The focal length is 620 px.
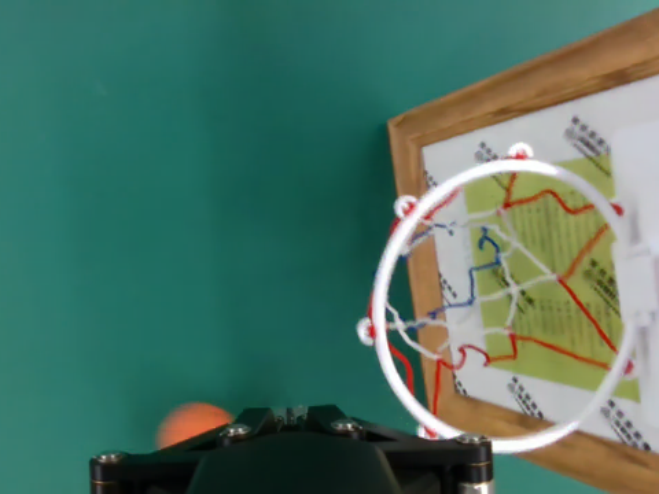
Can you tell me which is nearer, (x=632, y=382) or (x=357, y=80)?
(x=632, y=382)

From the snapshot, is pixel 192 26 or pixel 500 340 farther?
pixel 192 26

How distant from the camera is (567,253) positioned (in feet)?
1.263

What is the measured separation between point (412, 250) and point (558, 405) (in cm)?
16.4

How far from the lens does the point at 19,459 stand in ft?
1.696

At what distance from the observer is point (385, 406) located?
54.2 cm

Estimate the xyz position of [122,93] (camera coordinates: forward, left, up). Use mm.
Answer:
(515, 173, 128)

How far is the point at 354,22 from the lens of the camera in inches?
20.89

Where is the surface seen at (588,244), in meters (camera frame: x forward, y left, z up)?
(0.353, -0.143, 0.001)

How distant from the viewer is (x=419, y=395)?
0.544 m

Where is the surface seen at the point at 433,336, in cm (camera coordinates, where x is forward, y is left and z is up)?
(52.1, -8.6, -7.5)

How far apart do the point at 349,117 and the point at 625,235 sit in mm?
263

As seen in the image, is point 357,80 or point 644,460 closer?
point 644,460

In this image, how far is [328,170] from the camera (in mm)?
532

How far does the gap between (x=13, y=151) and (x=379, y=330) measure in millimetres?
376

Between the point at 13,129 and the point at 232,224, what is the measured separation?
198mm

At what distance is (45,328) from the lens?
20.28 inches

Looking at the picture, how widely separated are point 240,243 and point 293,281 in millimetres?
56

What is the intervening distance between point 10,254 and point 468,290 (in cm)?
37.7

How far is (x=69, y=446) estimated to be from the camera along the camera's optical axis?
52.0cm

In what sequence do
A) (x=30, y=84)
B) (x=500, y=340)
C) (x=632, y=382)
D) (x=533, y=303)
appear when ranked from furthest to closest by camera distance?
(x=30, y=84), (x=500, y=340), (x=533, y=303), (x=632, y=382)

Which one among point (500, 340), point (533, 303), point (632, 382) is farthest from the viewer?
point (500, 340)

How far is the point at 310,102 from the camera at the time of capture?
529 mm
